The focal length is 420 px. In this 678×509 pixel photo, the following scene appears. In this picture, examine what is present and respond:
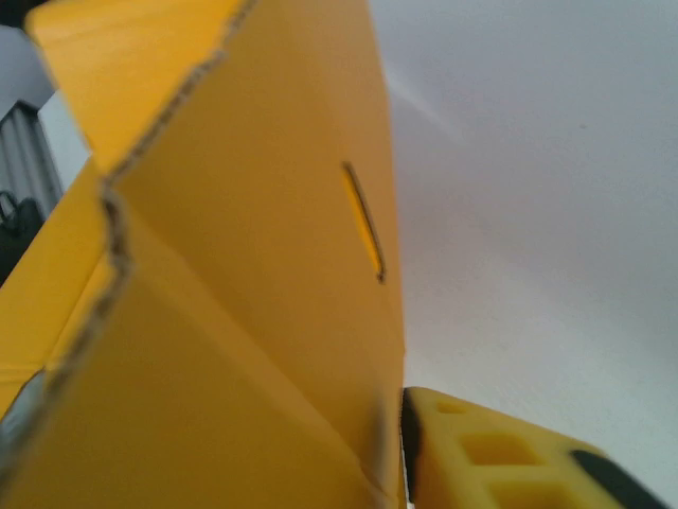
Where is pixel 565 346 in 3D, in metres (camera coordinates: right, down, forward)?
(0.122, 0.050, 0.223)

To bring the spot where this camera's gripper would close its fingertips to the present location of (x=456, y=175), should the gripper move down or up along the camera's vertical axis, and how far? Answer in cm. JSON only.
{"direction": "up", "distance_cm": 8.9}

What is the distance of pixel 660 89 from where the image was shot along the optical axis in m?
0.24

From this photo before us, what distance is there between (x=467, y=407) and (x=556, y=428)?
6.75 inches

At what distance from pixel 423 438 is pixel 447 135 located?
0.843ft

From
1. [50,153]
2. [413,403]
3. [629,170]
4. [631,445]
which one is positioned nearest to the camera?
[413,403]

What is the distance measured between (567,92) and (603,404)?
0.622 ft

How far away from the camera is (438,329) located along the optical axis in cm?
25.7

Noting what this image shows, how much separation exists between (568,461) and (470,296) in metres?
0.20

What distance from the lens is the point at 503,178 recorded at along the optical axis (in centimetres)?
26.7

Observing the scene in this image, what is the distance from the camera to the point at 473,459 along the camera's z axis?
0.237 feet

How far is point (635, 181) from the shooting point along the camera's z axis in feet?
0.76

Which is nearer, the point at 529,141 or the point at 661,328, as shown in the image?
the point at 661,328

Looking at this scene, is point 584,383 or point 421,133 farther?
point 421,133

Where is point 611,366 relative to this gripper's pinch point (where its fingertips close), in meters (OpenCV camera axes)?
(0.139, 0.022, 0.118)

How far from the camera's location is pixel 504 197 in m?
0.26

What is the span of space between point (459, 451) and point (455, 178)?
240 mm

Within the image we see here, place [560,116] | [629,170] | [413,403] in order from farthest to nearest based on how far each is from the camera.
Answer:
[560,116] → [629,170] → [413,403]

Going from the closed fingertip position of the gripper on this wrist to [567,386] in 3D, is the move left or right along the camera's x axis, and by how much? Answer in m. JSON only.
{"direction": "right", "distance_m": 0.119}

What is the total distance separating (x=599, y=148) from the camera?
246 millimetres

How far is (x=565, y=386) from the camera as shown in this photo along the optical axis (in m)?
0.22

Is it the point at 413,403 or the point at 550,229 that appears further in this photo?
the point at 550,229

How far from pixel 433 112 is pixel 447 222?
8.9 cm

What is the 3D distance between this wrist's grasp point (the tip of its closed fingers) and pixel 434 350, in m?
0.17

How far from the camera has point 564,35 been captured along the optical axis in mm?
277

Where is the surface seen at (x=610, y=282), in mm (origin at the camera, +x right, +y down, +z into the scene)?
(146, 16, 223)

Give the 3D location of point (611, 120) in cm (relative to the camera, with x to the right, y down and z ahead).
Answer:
(16.3, -8.0, 24.7)
